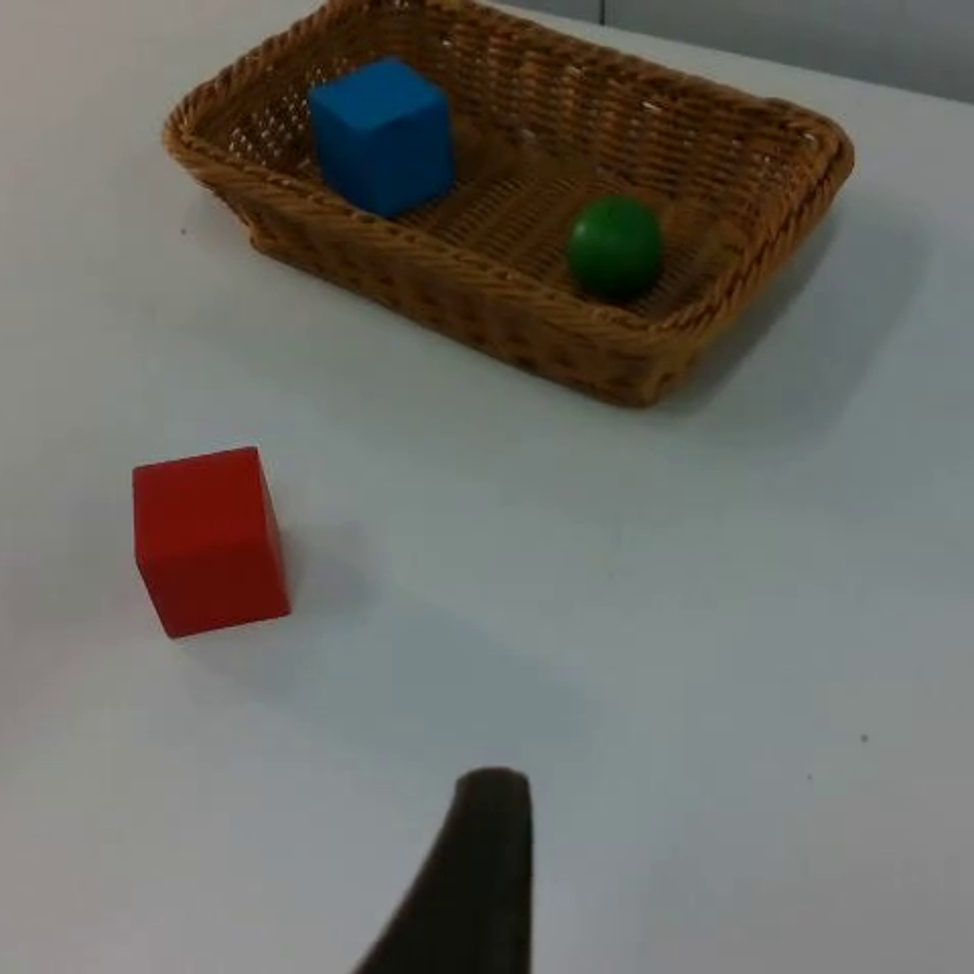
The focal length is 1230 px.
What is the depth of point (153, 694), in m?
0.46
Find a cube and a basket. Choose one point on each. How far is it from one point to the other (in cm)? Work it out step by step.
Cube: at (210, 542), depth ~ 43.4 cm
Basket: at (447, 285), depth ~ 52.6 cm
Gap across the image ~ 13.5 cm
Depth gap = 52.6 - 43.4 = 9.2 cm
Total distance = sqrt(gap across the image**2 + depth gap**2) = sqrt(13.5**2 + 9.2**2) = 16.3 cm
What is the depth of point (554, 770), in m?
0.43
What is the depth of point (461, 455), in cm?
53.1
